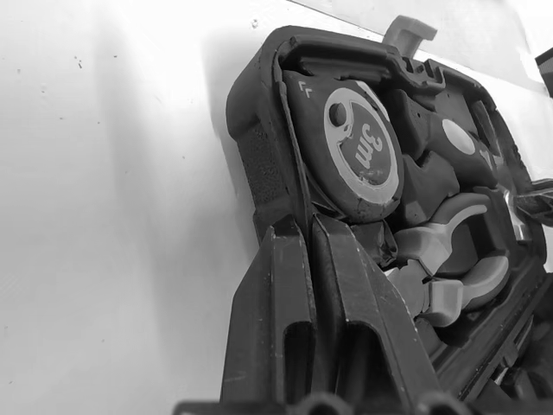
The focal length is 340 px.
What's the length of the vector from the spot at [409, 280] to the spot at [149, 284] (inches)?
3.5
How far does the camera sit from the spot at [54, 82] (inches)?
4.0
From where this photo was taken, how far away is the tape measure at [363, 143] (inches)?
4.8
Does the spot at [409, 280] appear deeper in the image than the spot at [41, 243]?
yes
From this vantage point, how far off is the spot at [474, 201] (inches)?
6.7
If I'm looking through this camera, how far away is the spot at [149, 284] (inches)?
4.1
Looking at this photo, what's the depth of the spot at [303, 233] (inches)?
3.5
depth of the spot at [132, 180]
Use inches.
4.3
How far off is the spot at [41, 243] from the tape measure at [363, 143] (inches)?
4.1
